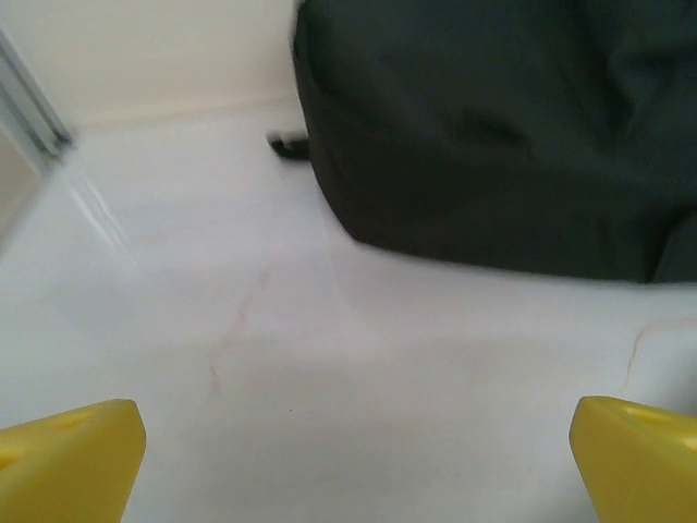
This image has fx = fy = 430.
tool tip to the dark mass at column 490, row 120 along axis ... 5.9 in
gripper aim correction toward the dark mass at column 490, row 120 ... 2.6 in to the right and 1.6 in up
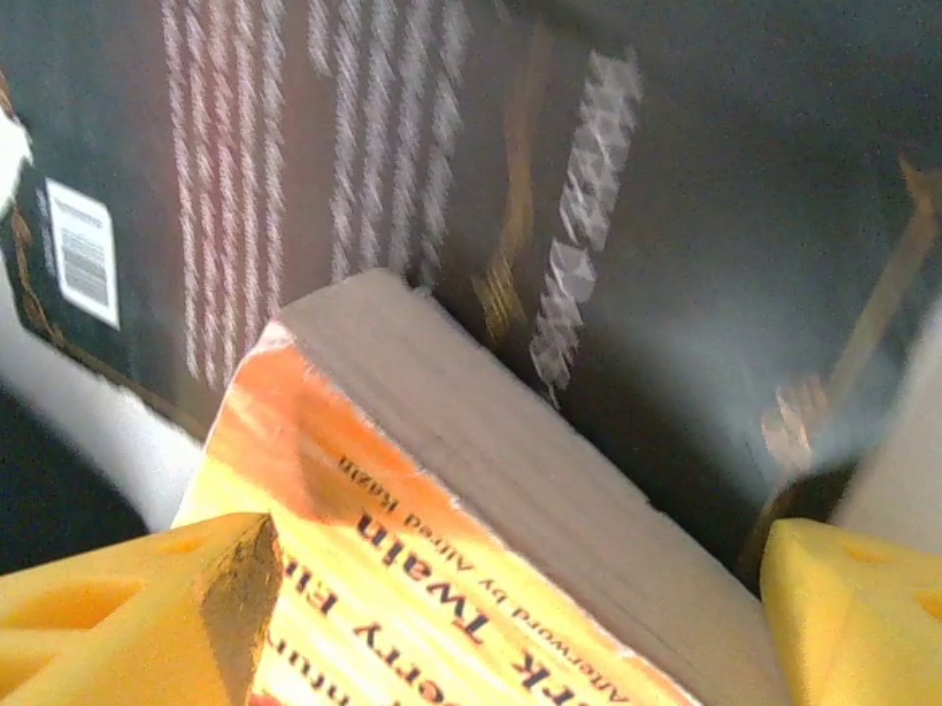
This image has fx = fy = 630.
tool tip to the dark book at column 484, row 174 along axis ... 0.9 in
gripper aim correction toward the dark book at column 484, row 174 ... 0.2 in to the left and 2.0 in up
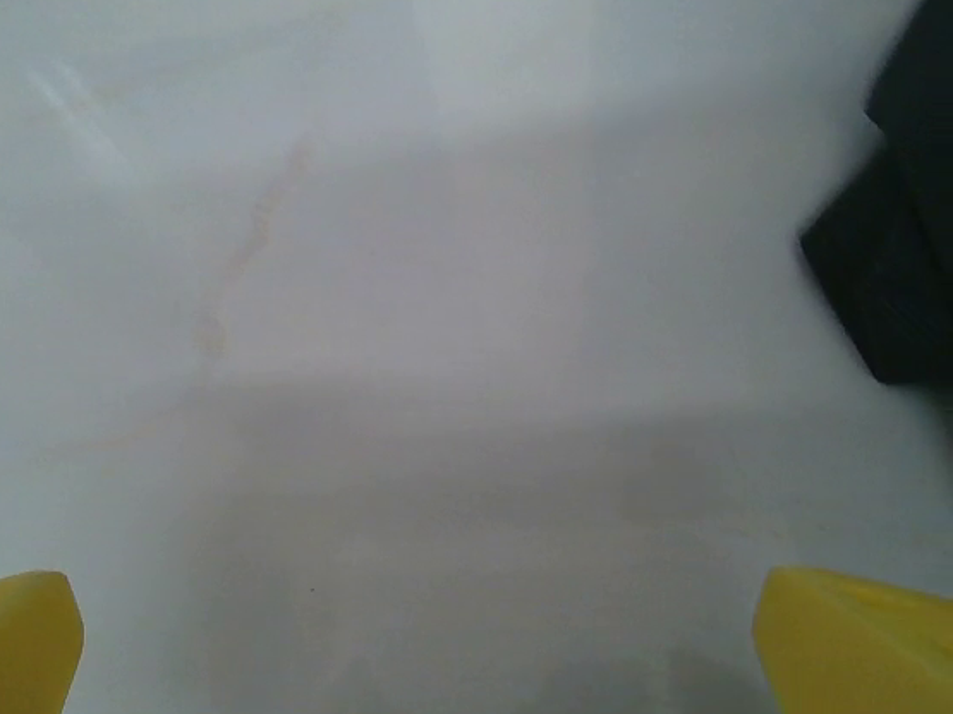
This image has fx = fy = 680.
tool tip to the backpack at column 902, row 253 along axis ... 2.8 in
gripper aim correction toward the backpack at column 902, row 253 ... 4.1 in to the right and 1.1 in up
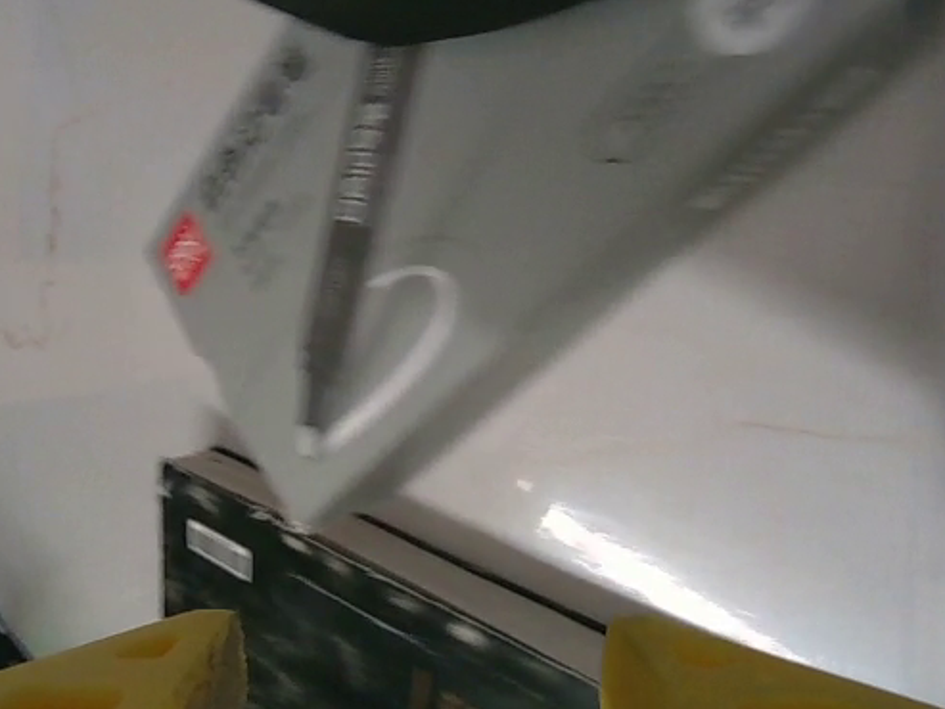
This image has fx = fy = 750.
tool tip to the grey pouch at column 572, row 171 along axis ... 2.2 in
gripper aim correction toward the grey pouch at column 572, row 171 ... 0.9 in to the right and 1.9 in up
